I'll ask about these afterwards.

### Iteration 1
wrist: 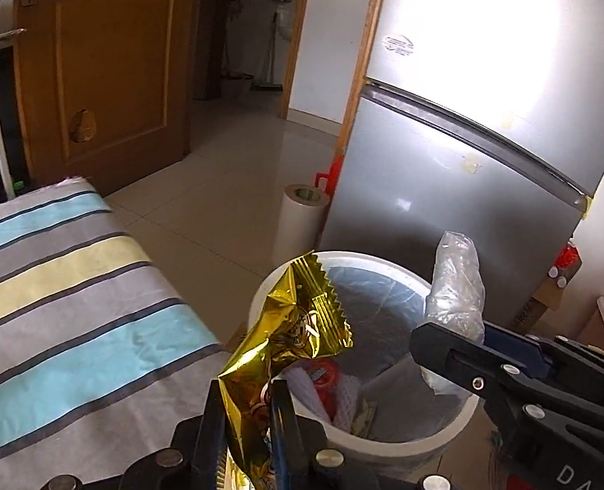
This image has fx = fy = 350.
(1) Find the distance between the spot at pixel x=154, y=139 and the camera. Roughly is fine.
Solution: About 1372 millimeters
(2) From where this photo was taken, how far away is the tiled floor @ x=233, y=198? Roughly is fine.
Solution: About 1406 millimeters
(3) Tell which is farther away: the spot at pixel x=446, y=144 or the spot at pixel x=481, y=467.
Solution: The spot at pixel x=481, y=467

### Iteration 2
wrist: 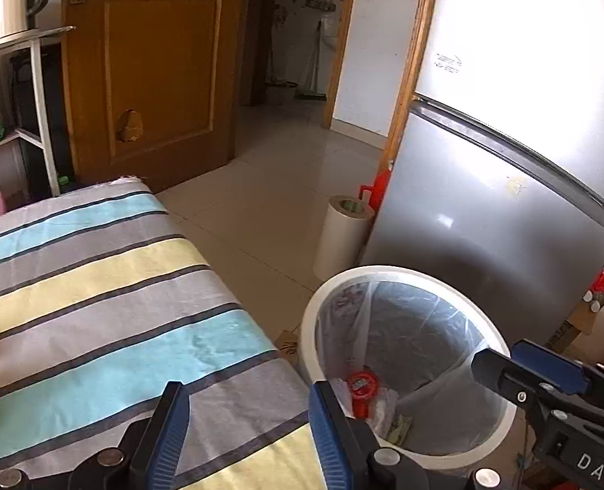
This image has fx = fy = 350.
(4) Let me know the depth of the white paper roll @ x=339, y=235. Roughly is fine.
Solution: About 985 millimeters
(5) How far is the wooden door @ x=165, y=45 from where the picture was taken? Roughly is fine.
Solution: About 1051 millimeters
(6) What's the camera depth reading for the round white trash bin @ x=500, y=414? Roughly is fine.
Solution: About 278 millimeters

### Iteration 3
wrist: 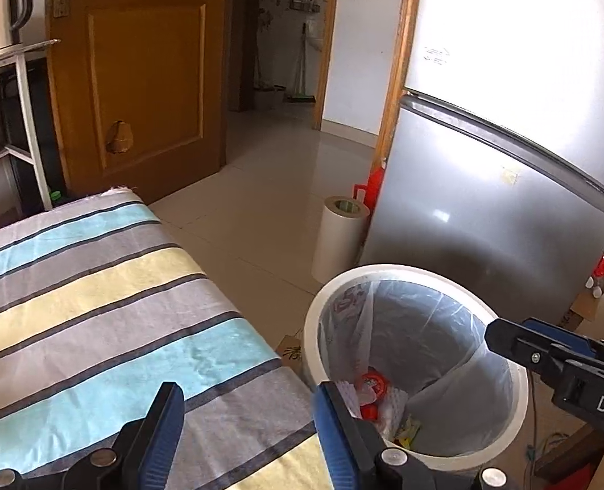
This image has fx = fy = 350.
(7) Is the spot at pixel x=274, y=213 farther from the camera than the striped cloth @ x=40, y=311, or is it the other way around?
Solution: The spot at pixel x=274, y=213
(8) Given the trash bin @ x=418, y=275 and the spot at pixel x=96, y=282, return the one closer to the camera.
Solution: The spot at pixel x=96, y=282
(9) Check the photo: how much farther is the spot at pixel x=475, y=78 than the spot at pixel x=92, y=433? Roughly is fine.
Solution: About 360 millimeters
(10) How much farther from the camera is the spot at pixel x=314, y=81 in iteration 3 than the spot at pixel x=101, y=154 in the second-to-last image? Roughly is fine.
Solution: 2328 millimeters
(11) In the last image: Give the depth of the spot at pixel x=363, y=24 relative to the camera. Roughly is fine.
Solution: About 2006 millimeters
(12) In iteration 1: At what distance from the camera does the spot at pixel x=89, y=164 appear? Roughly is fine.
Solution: About 1100 millimeters
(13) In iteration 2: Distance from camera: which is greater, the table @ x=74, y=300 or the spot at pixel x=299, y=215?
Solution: The spot at pixel x=299, y=215
